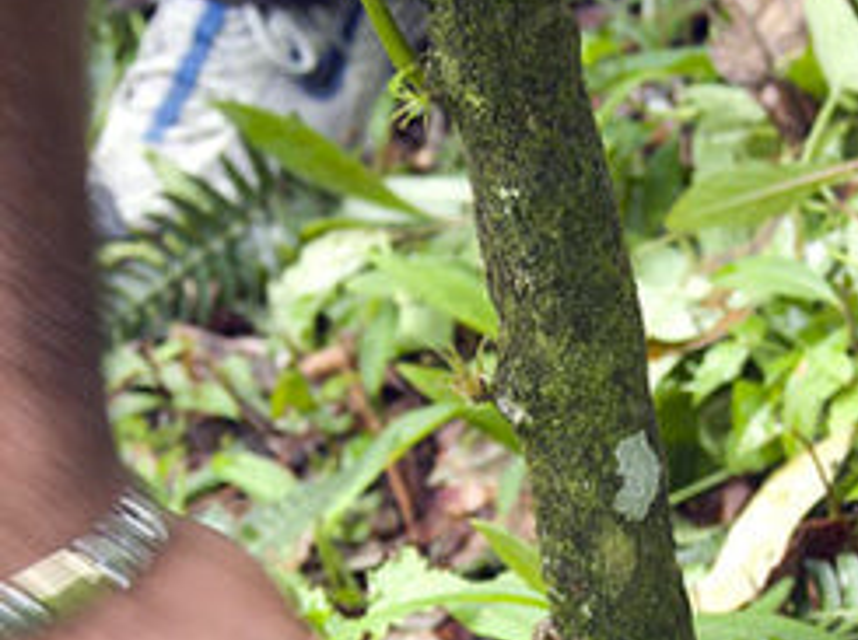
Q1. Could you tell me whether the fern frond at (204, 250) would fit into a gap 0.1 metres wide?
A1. yes

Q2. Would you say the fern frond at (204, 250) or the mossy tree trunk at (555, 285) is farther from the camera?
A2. the fern frond

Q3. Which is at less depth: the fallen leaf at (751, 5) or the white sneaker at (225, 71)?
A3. the fallen leaf

